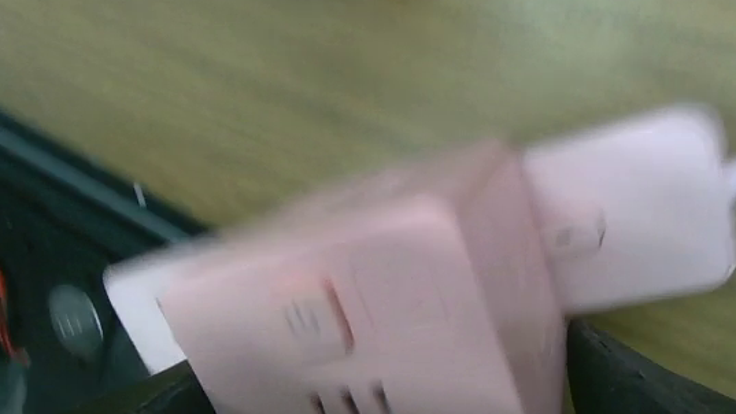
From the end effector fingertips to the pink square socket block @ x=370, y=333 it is 59 millimetres.
